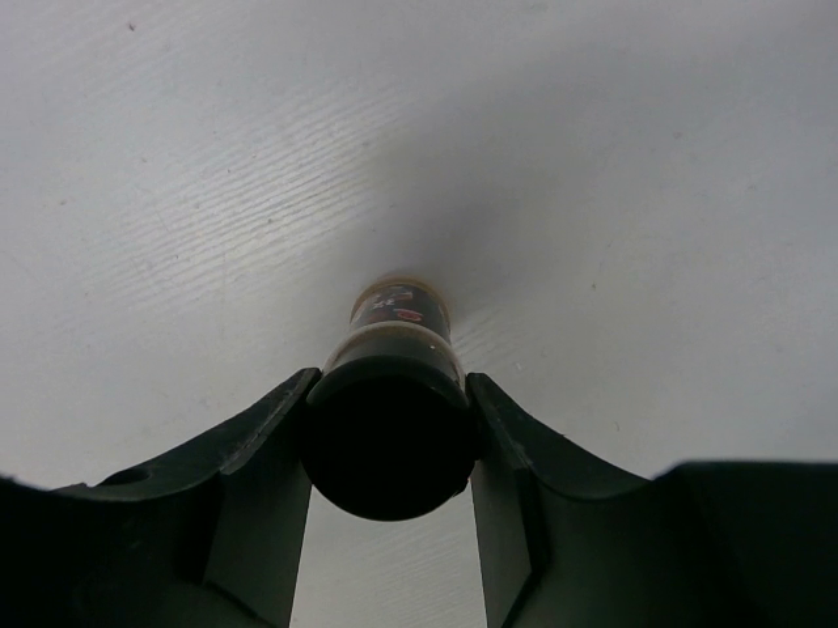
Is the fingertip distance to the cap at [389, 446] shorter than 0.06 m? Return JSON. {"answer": true}
